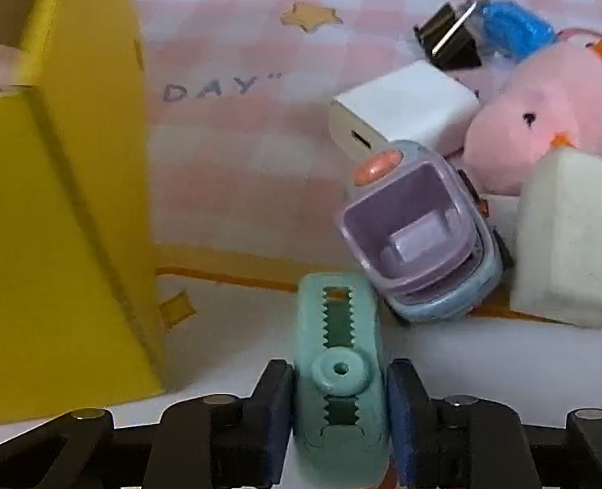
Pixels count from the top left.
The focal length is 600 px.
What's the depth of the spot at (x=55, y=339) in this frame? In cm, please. Roughly 15.1 centimetres from the viewpoint.
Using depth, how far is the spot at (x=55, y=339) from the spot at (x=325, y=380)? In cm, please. 7.4 centimetres or so.
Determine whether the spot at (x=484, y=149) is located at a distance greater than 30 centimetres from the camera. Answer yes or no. No.
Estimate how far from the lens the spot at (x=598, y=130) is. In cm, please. Around 21.0 centimetres.
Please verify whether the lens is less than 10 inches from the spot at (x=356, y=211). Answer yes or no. Yes.
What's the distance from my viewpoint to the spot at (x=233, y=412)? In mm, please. Looks like 106 millimetres.
